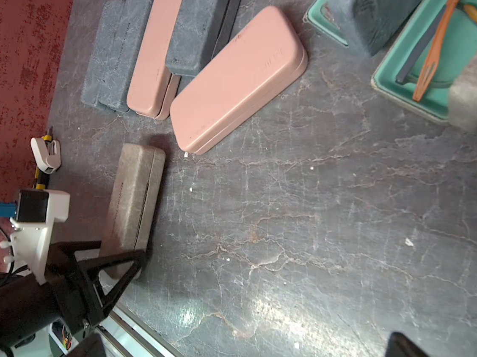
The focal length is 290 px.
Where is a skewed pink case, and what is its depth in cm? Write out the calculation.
Position in the image: (260, 62)
Opposite edges: (177, 142), (293, 31)
Span in pixels = √((293 - 177)² + (142 - 31)²) = 161 px
Real span ≈ 16.3 cm
Depth = focal length · real span / span in pixels = 290 · 16.3 / 161 = 29.4 cm
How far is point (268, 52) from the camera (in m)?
0.273
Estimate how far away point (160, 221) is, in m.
0.378
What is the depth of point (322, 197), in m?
0.255
